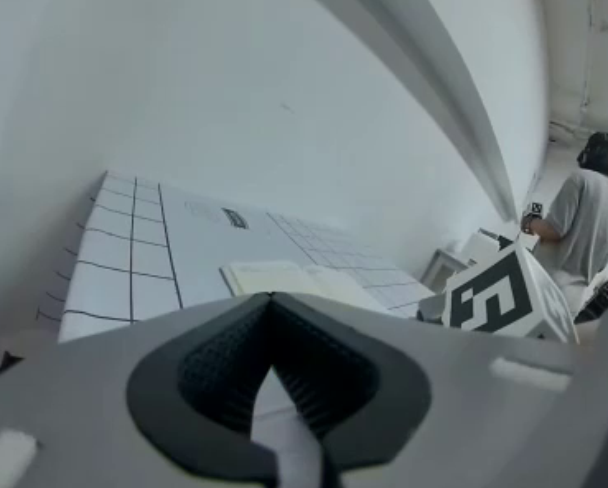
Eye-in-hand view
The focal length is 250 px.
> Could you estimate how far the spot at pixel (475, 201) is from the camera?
184.9 centimetres
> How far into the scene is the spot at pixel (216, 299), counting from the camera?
28.6 centimetres
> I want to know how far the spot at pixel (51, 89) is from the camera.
25.5 centimetres
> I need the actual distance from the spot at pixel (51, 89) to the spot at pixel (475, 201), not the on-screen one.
245.1 centimetres
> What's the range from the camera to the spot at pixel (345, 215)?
90.3 centimetres
